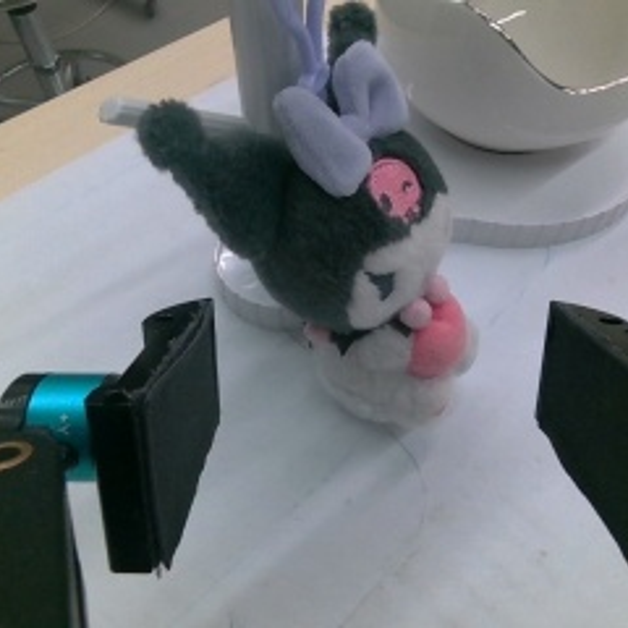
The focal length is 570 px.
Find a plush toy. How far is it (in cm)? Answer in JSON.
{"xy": [317, 200], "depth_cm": 14.5}
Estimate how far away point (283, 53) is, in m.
0.144
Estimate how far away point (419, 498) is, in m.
0.197
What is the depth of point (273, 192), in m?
0.144
